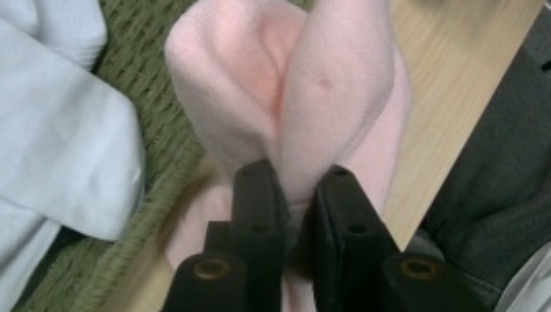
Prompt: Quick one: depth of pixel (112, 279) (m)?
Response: 0.156 metres

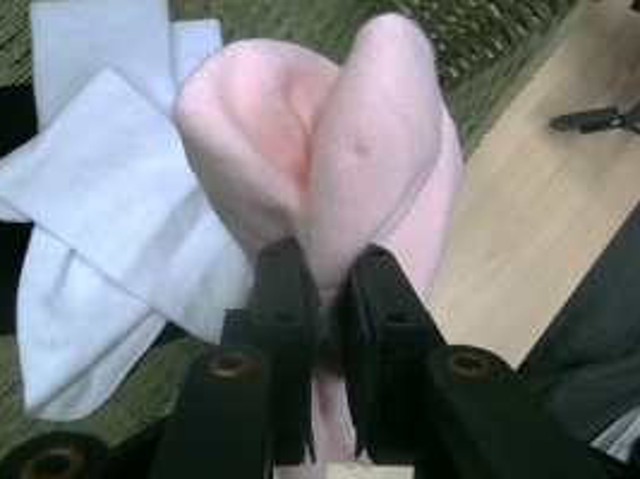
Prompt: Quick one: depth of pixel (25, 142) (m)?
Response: 0.236 metres

